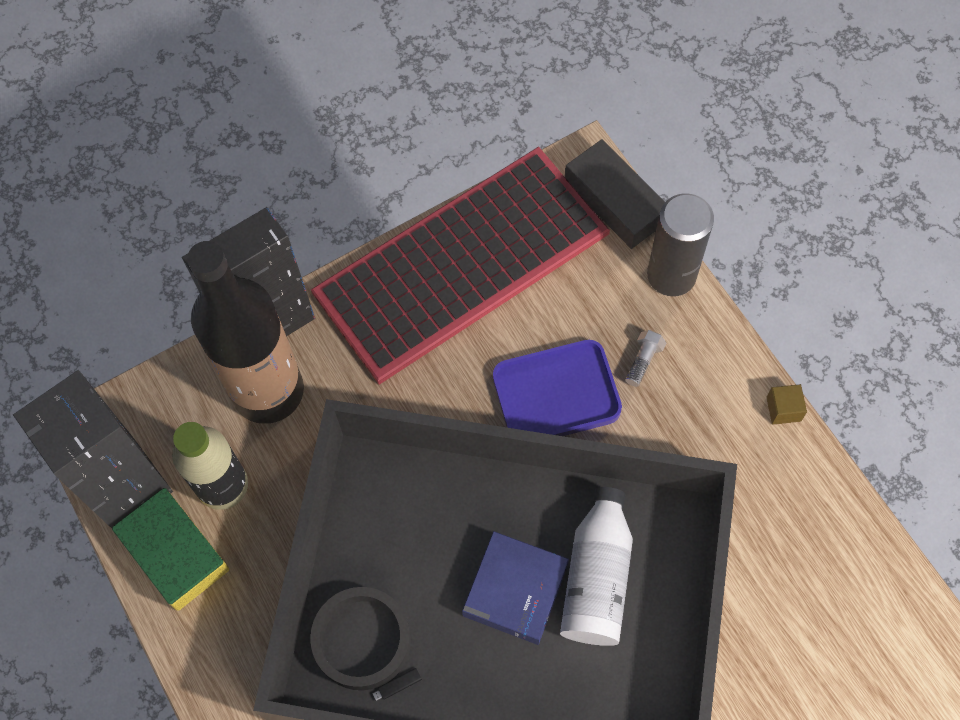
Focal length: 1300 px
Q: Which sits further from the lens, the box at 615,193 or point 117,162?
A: point 117,162
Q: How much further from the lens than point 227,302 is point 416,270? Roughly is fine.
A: approx. 0.3 m
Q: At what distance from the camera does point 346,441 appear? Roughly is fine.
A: approx. 1.3 m
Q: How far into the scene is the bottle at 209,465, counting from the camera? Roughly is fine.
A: approx. 1.2 m
